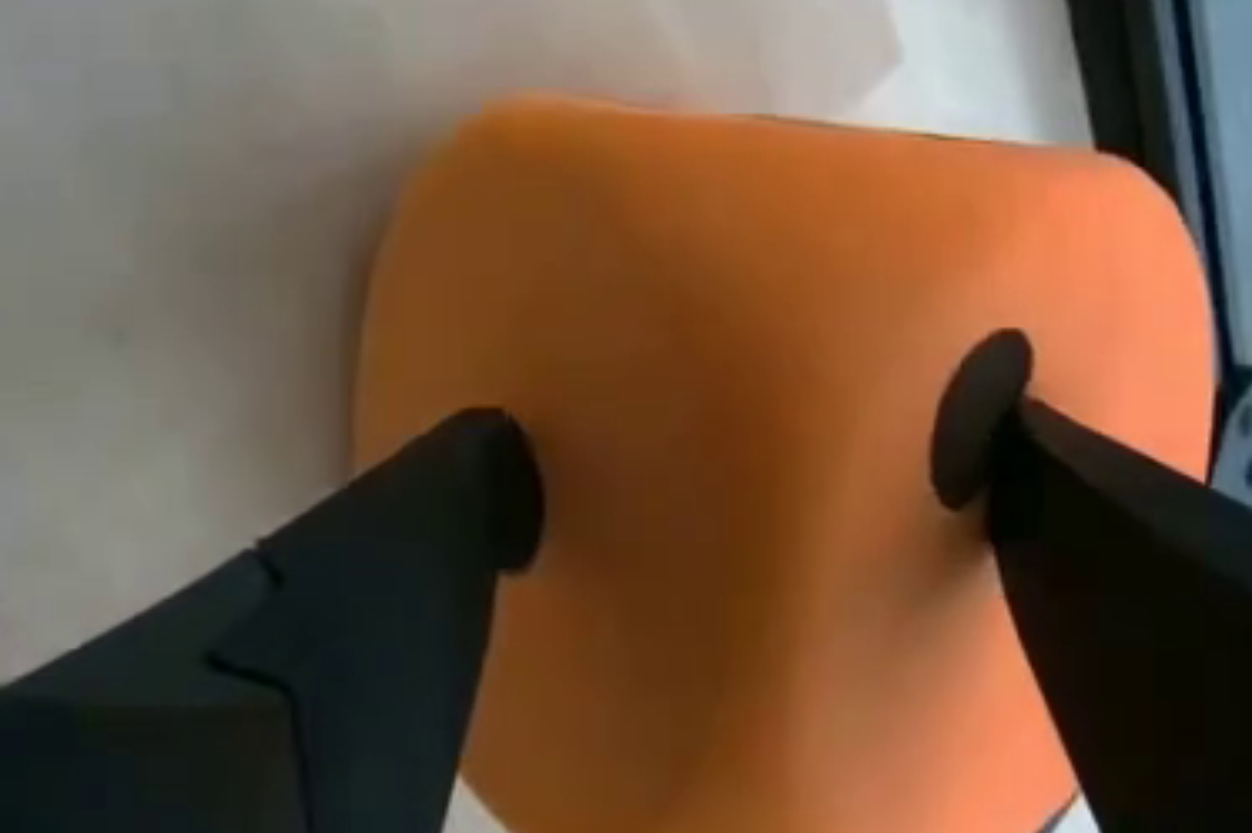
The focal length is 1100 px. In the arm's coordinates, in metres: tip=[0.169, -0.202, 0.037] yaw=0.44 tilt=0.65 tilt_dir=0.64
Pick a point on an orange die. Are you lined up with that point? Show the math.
Orange die: pixel (738, 289)
Where the gripper would land if it went straight down: (772, 469)
Offset right in the picture ≈ -0.012 m
Offset up in the picture ≈ 0.022 m
Picture right, in the arm's axes = (cos(yaw), sin(yaw)) = (cos(0.44), sin(0.44)) = (0.905, 0.426)
Picture up, in the arm's axes = (-sin(yaw), cos(yaw)) = (-0.426, 0.905)
Move = offset right · picture right + offset up · picture up = -0.012 · (0.905, 0.426) + 0.022 · (-0.426, 0.905) = (-0.020, 0.015) m
New position = tip + move = (0.169, -0.202) + (-0.020, 0.015) = (0.149, -0.187) m
Length of the move = √((-0.020)² + 0.015²) = 0.025 m
Lined up (within 0.02 m)? 0.025 ≥ 0.02, so no
